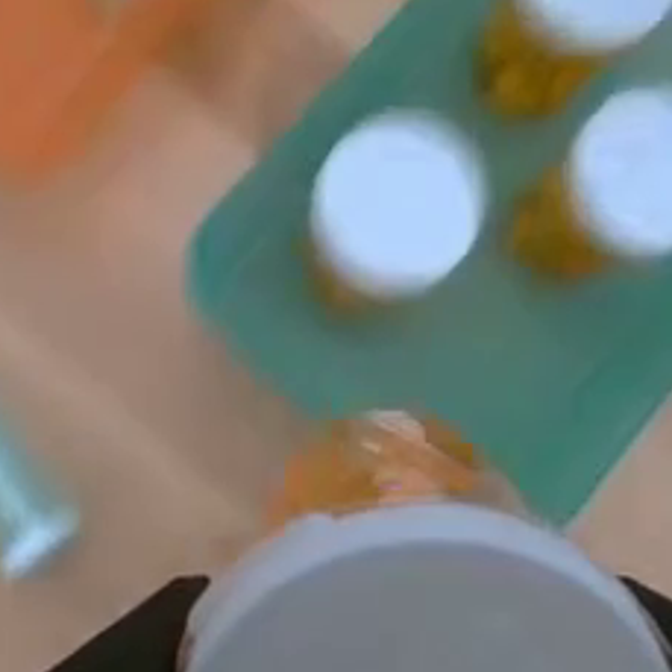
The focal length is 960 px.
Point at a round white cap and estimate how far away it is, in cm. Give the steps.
Location: (400, 189)
Opposite edges: (338, 143), (458, 263)
Size in the image = √((458 − 338)² + (263 − 143)²) = 170 px
Real size ≈ 4.5 cm
Depth = focal length × real size / size in the image = 960 × 4.5 / 170 = 25.4 cm
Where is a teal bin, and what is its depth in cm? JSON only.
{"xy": [544, 365], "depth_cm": 32.9}
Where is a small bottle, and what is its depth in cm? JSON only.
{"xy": [629, 203], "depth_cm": 26.1}
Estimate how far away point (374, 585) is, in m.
0.078
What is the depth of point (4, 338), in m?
0.306
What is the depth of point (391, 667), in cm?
7.9
